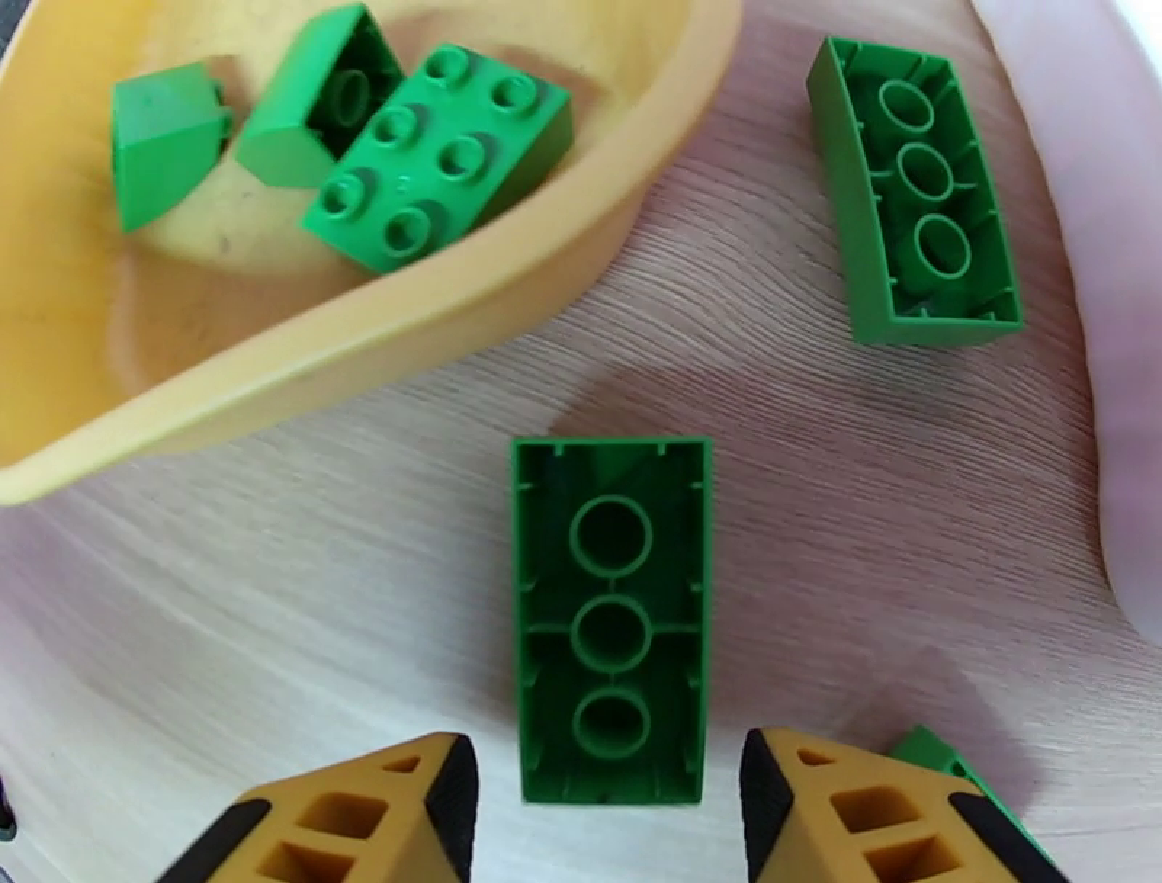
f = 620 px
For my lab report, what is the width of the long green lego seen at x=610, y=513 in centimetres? 3.1cm
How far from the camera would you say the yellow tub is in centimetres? 11.9cm
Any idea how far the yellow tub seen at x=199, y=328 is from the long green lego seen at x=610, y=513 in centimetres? 10.7cm
